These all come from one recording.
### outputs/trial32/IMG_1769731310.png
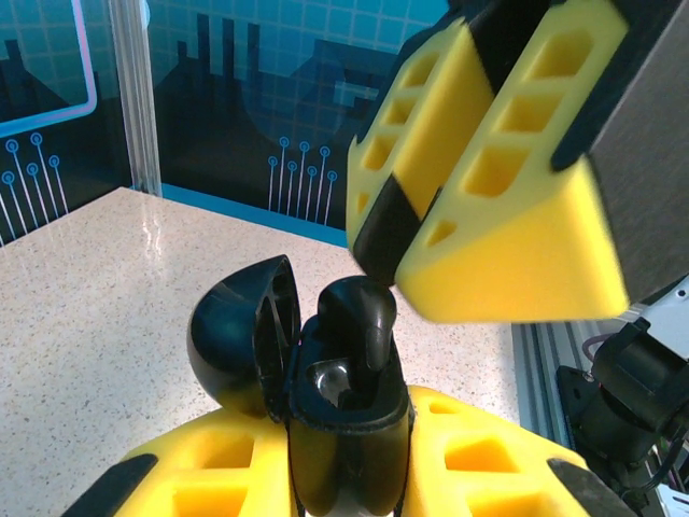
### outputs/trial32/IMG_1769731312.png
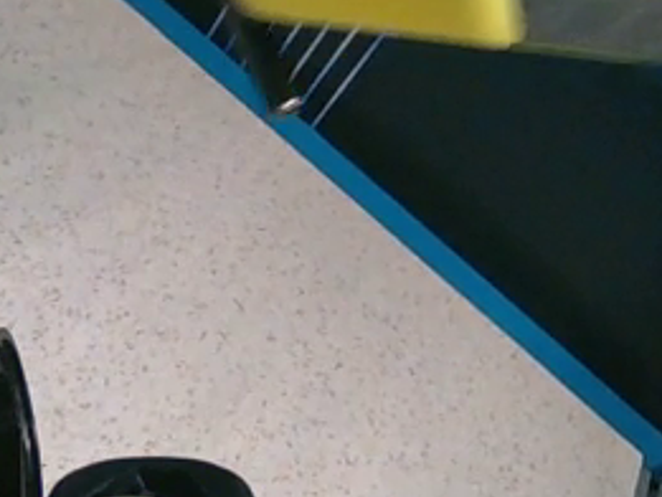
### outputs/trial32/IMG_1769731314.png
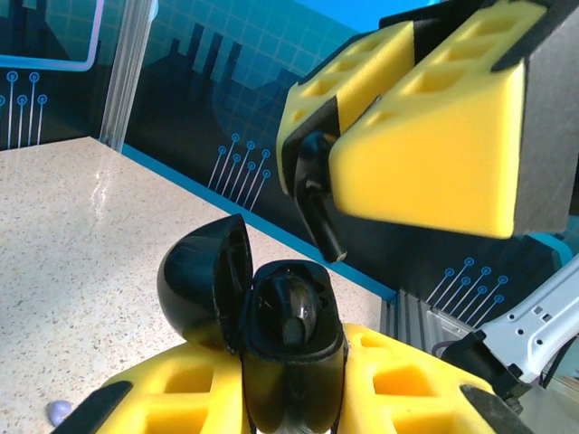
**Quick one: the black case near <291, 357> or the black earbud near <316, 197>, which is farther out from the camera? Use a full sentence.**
Of the black earbud near <316, 197> and the black case near <291, 357>, the more remote from the camera is the black earbud.

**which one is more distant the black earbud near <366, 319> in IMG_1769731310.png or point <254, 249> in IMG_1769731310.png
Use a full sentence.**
Between the black earbud near <366, 319> in IMG_1769731310.png and point <254, 249> in IMG_1769731310.png, the greater distance from the camera belongs to point <254, 249> in IMG_1769731310.png.

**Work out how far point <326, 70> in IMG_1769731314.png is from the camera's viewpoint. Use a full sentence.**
The camera sees point <326, 70> in IMG_1769731314.png at a depth of 10.8 centimetres.

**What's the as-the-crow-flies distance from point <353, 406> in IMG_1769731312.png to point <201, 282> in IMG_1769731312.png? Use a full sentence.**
The distance of point <353, 406> in IMG_1769731312.png from point <201, 282> in IMG_1769731312.png is about 10.4 centimetres.

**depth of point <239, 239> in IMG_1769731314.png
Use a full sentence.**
In camera coordinates, point <239, 239> in IMG_1769731314.png has a depth of 9.2 centimetres.

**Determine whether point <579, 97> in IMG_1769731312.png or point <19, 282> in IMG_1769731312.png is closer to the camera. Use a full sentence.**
Between point <579, 97> in IMG_1769731312.png and point <19, 282> in IMG_1769731312.png, the one that comes first in depth is point <19, 282> in IMG_1769731312.png.

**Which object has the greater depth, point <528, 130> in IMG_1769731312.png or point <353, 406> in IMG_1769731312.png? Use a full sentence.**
Of the two, point <528, 130> in IMG_1769731312.png and point <353, 406> in IMG_1769731312.png, the farther is point <528, 130> in IMG_1769731312.png.

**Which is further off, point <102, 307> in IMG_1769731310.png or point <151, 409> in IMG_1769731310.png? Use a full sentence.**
Between point <151, 409> in IMG_1769731310.png and point <102, 307> in IMG_1769731310.png, the one that lies farther from the camera is point <102, 307> in IMG_1769731310.png.

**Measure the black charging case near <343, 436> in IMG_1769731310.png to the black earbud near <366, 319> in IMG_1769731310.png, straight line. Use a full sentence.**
The black charging case near <343, 436> in IMG_1769731310.png and the black earbud near <366, 319> in IMG_1769731310.png are 2.3 centimetres apart.

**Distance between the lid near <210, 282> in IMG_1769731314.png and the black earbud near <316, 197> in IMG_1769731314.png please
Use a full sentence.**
A straight line from the lid near <210, 282> in IMG_1769731314.png to the black earbud near <316, 197> in IMG_1769731314.png would be 3.3 centimetres long.

